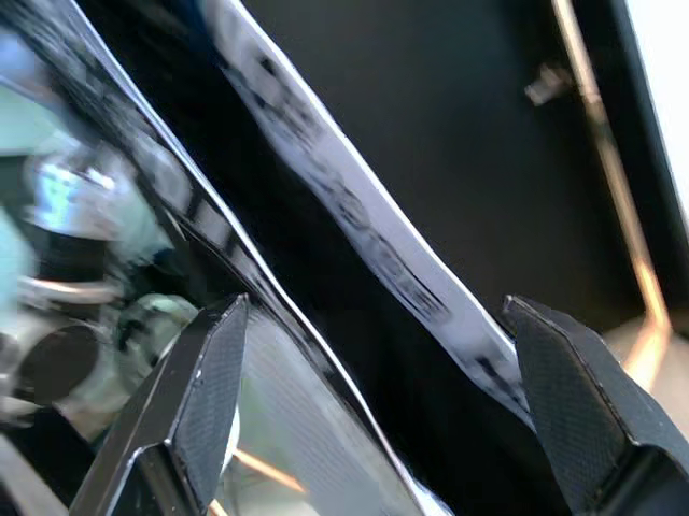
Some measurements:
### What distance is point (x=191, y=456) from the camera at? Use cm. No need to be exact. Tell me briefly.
The z-distance from the camera to point (x=191, y=456) is 7 cm.

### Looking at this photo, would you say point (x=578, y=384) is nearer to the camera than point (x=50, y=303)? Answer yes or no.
yes

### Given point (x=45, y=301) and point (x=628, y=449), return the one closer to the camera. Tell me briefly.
Between point (x=45, y=301) and point (x=628, y=449), the one that comes first in depth is point (x=628, y=449).

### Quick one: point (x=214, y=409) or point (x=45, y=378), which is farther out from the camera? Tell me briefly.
As for point (x=45, y=378) and point (x=214, y=409), the farther away is point (x=45, y=378).

